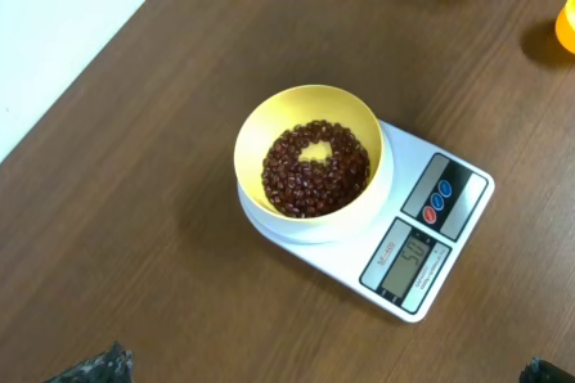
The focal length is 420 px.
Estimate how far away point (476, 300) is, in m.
0.359
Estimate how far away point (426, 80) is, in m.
0.436
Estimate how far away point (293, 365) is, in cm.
36.0
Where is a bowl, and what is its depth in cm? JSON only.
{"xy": [306, 103], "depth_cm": 36.1}
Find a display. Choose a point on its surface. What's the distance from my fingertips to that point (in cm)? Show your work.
Where the fingertips would meet: at (327, 379), depth ~ 9.5 cm
Display: at (398, 282), depth ~ 35.4 cm
Ahead = object depth - fingertip depth = 35.4 - 9.5 = 25.9 cm
Right of the fingertips ~ 5.7 cm
Down from the fingertips ~ 0.9 cm
Total distance = sqrt(ahead**2 + right**2 + down**2) = sqrt(25.9**2 + 5.7**2 + 0.9**2) = 26.5 cm
